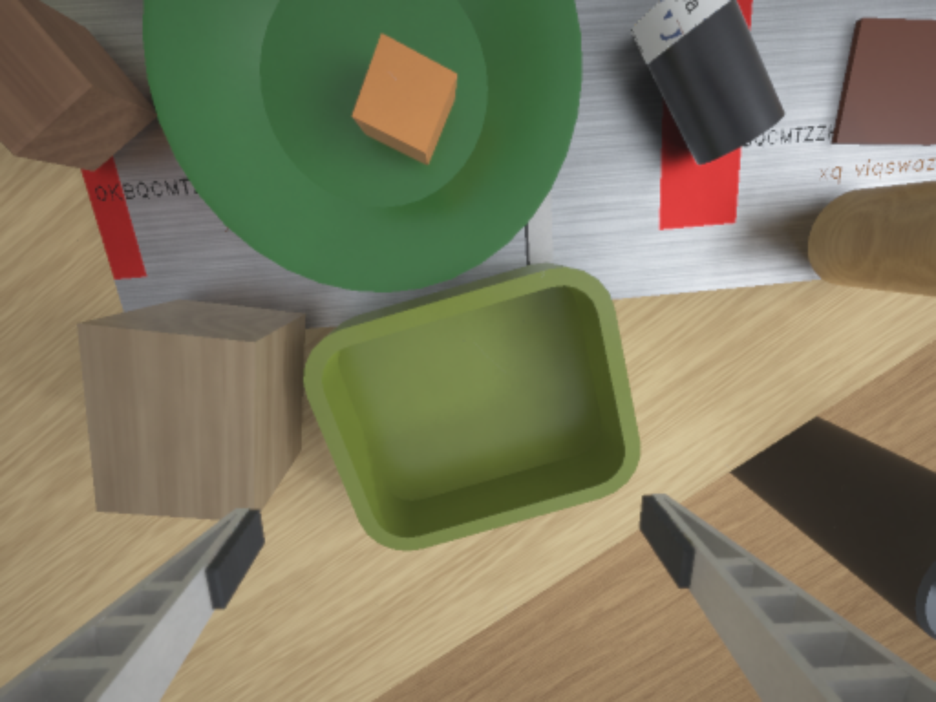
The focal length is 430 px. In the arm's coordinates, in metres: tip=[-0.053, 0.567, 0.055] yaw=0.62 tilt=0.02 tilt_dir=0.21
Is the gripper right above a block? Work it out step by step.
Block: at (192, 406)
Spot straight below the gripper: (447, 361)
Gap right in the image ~ -0.091 m
Gap up in the image ~ 0.002 m
Image right, in the arm's axes = (cos(yaw), sin(yaw)) = (cos(0.62), sin(0.62)) = (0.814, 0.581)
Image up, in the arm's axes = (-sin(yaw), cos(yaw)) = (-0.581, 0.814)
Move = gap right * image right + gap up * image up = -0.091 * (0.814, 0.581) + 0.002 * (-0.581, 0.814) = (-0.075, -0.051) m
Goal = tip + move = (-0.053, 0.567) + (-0.075, -0.051) = (-0.128, 0.516) m
Length of the move = sqrt((-0.075)**2 + (-0.051)**2) = 0.091 m
Lined up (within 0.02 m)? 0.091 >= 0.02, so no
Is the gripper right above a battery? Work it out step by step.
Battery: at (708, 74)
Spot straight below the gripper: (447, 361)
Gap right in the image ~ 0.098 m
Gap up in the image ~ 0.115 m
Image right, in the arm's axes = (cos(yaw), sin(yaw)) = (cos(0.62), sin(0.62)) = (0.814, 0.581)
Image up, in the arm's axes = (-sin(yaw), cos(yaw)) = (-0.581, 0.814)
Move = gap right * image right + gap up * image up = 0.098 * (0.814, 0.581) + 0.115 * (-0.581, 0.814) = (0.013, 0.151) m
Goal = tip + move = (-0.053, 0.567) + (0.013, 0.151) = (-0.040, 0.718) m
Length of the move = sqrt(0.013**2 + 0.151**2) = 0.152 m
Lined up (within 0.02 m)? 0.152 >= 0.02, so no
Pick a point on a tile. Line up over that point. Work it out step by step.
Tile: at (889, 85)
Spot straight below the gripper: (447, 361)
Gap right in the image ~ 0.197 m
Gap up in the image ~ 0.121 m
Image right, in the arm's axes = (cos(yaw), sin(yaw)) = (cos(0.62), sin(0.62)) = (0.814, 0.581)
Image up, in the arm's axes = (-sin(yaw), cos(yaw)) = (-0.581, 0.814)
Move = gap right * image right + gap up * image up = 0.197 * (0.814, 0.581) + 0.121 * (-0.581, 0.814) = (0.090, 0.213) m
Goal = tip + move = (-0.053, 0.567) + (0.090, 0.213) = (0.037, 0.780) m
Length of the move = sqrt(0.090**2 + 0.213**2) = 0.231 m
Lined up to begin with (within 0.02 m)? 0.231 >= 0.02, so no
